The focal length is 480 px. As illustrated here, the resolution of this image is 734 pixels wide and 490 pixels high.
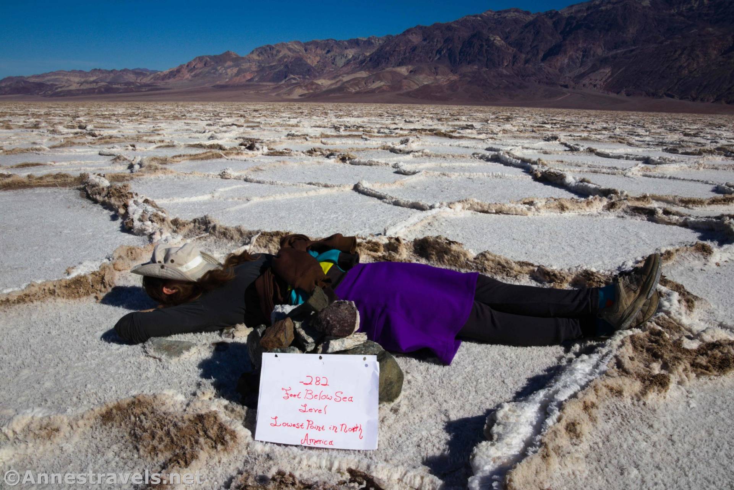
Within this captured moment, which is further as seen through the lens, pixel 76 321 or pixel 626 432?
pixel 76 321

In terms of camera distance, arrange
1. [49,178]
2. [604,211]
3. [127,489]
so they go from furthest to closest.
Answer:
[49,178]
[604,211]
[127,489]

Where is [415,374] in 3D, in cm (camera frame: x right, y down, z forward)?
(16, 44, 163)

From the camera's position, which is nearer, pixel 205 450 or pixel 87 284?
pixel 205 450

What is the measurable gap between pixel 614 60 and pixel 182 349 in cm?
7368

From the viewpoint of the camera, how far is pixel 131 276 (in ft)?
8.16

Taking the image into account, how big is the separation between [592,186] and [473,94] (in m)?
50.2

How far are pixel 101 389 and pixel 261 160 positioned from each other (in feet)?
16.2

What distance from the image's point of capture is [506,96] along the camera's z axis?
50812 millimetres

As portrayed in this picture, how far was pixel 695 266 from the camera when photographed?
2545 millimetres

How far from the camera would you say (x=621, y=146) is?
8.65 m

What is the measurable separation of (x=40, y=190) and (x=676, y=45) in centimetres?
6728

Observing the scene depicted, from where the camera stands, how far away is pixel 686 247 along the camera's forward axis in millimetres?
2734

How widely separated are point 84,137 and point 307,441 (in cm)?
919

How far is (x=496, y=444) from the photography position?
1.23 meters

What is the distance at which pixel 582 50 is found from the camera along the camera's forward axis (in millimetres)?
77438

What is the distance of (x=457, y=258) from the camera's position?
253 cm

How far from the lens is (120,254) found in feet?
8.61

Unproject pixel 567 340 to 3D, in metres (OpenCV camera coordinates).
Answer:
(0.76, 0.36, 1.81)

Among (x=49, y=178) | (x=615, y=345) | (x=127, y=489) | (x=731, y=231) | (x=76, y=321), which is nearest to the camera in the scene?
(x=127, y=489)

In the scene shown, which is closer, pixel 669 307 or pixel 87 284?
pixel 669 307

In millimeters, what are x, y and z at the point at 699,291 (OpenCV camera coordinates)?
(1541, 216, 2225)

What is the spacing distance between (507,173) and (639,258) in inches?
115
